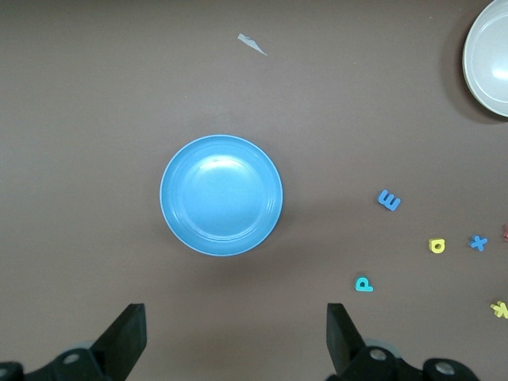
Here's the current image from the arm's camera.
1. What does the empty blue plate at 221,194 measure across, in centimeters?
19.6cm or so.
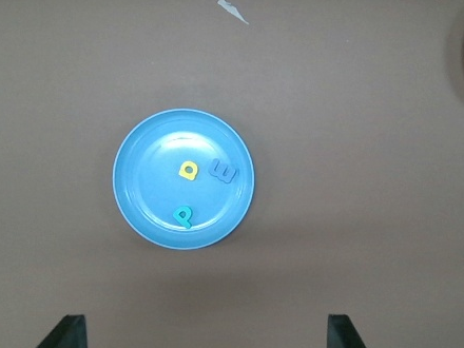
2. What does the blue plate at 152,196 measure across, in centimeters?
19.7cm or so.
